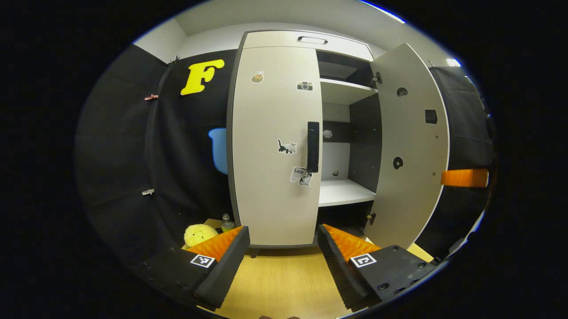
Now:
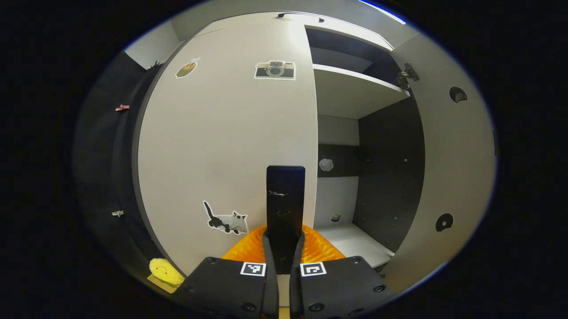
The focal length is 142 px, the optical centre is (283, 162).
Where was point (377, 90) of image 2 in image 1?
[357, 90]
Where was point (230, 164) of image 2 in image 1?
[290, 123]
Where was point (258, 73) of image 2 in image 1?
[298, 87]
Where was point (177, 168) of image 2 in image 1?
[264, 125]
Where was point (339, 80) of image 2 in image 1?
[334, 86]
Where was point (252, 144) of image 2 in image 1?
[299, 116]
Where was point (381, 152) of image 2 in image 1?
[362, 126]
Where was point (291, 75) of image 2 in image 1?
[311, 89]
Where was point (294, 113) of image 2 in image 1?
[313, 105]
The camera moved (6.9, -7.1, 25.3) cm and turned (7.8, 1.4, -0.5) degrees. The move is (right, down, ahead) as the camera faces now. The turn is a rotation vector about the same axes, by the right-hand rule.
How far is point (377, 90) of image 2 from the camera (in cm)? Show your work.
Same point in image 1: (357, 90)
Lens distortion: too large to triangulate
Depth ≈ 21.9 cm
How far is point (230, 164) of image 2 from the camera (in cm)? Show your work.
Same point in image 1: (290, 123)
Lens distortion: too large to triangulate
Depth ≈ 14.5 cm
